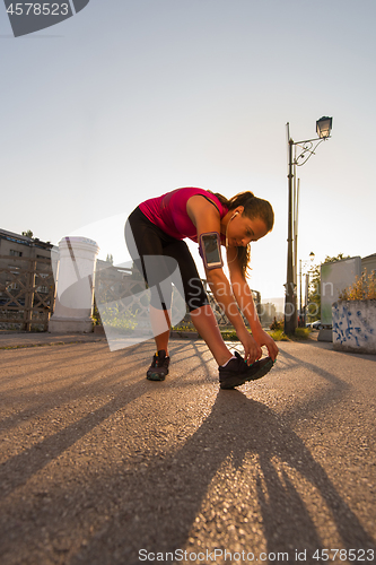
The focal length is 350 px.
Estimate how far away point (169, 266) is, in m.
1.837
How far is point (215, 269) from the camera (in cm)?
142.1
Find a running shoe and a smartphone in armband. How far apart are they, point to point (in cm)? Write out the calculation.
Running shoe: at (243, 371), depth ≈ 144.3 cm
Smartphone in armband: at (211, 250), depth ≈ 140.6 cm
Difference across the image ≈ 51.9 cm
Depth difference = 144.3 - 140.6 = 3.7 cm
Straight-line distance = sqrt(difference across the image^2 + depth difference^2) = sqrt(51.9^2 + 3.7^2) = 52.0 cm
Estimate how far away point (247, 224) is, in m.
1.522
